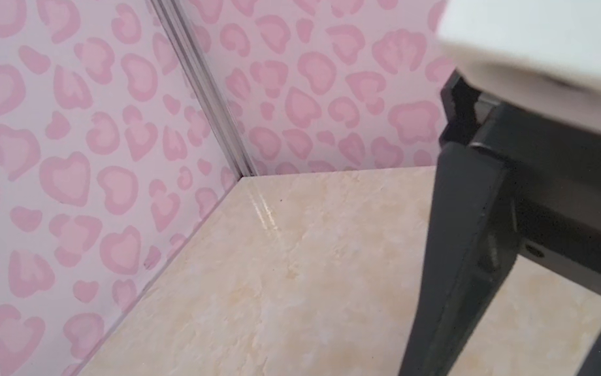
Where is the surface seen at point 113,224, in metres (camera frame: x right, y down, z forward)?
(-0.282, 0.054, 0.707)

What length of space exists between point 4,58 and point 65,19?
4.07 inches

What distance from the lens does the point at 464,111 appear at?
0.138m

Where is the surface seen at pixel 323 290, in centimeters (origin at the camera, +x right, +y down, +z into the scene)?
(3.0, 12.4, 56.0)

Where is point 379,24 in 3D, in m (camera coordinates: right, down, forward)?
(0.123, -0.233, 0.675)

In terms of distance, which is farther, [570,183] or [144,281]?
[144,281]

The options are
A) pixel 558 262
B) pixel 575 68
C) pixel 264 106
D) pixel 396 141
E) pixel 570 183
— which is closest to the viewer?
pixel 575 68

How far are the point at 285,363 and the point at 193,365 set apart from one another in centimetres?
12.4

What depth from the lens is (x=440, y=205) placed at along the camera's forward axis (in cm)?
12.3

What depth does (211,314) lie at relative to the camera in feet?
1.978

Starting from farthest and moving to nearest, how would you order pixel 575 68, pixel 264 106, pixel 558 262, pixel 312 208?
pixel 264 106, pixel 312 208, pixel 558 262, pixel 575 68

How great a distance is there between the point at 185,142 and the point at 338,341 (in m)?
0.487

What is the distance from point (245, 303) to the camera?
0.597 meters

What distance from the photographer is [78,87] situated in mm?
675

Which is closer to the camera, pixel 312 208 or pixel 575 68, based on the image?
pixel 575 68

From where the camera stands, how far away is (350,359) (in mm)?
461

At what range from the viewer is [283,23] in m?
0.742

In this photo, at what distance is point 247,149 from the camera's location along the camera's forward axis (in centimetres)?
92.8

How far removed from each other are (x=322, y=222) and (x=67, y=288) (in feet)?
1.206

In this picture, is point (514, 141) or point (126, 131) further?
point (126, 131)

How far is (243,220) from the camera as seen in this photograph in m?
0.769

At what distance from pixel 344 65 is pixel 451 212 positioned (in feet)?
2.120

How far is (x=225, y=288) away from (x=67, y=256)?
0.728 ft
